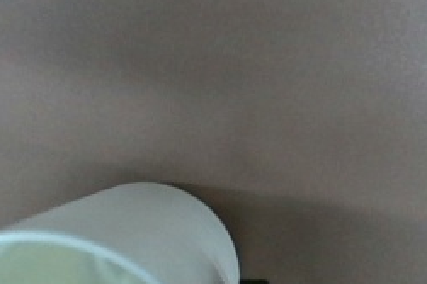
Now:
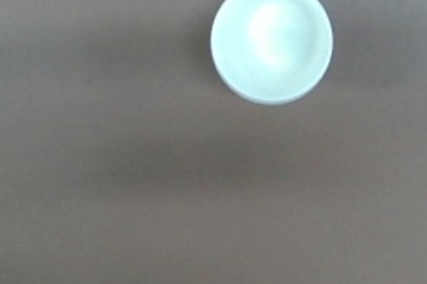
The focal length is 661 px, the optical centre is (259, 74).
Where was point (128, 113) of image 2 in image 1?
out of view
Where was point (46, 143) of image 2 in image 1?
out of view
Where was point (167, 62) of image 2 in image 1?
out of view
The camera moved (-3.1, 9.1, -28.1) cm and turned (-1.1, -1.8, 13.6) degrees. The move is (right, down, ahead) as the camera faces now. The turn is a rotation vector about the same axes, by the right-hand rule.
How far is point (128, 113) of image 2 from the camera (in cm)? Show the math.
Same point in image 1: out of view, so can't triangulate
Depth by eye ~ 51.0 cm
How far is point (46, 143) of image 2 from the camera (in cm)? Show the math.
Same point in image 1: out of view, so can't triangulate
Depth by eye ~ 52.0 cm
